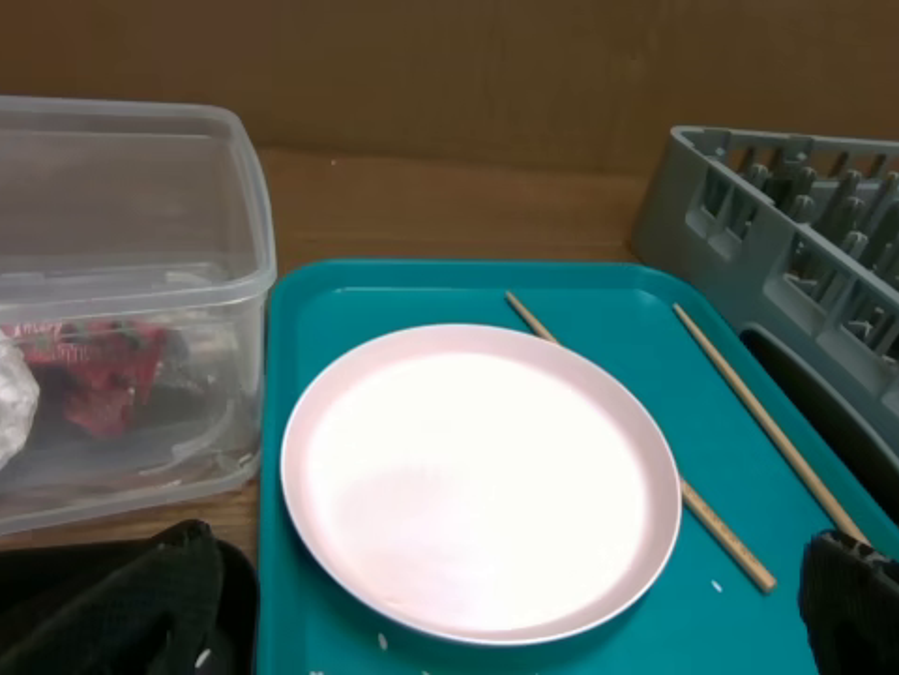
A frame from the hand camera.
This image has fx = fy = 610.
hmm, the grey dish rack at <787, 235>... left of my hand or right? Right.
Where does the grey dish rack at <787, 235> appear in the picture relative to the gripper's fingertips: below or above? Above.
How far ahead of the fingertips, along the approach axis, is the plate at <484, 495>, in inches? 6.1 inches.
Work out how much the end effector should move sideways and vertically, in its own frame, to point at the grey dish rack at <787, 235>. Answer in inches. 6.8 inches to the right; 1.4 inches down.
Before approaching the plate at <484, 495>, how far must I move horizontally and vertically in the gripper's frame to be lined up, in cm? 1.3 centimeters to the left; 12.0 centimeters down.
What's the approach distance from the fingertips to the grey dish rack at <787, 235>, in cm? 29.9 centimeters.
